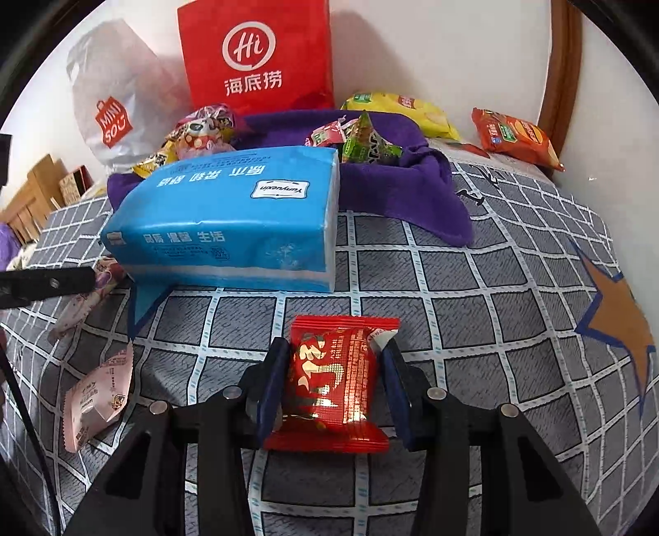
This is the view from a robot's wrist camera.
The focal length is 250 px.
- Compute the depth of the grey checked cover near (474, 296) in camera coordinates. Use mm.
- 142 mm from the camera.
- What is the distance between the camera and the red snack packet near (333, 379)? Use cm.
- Somewhere near 9.4 cm.
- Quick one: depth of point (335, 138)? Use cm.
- Depth: 19.8 cm.
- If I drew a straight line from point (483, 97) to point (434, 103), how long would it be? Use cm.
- Around 11.1 cm.
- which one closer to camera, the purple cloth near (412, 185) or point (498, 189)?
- Going with the purple cloth near (412, 185).
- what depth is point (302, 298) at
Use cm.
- About 14.4 cm from the camera.
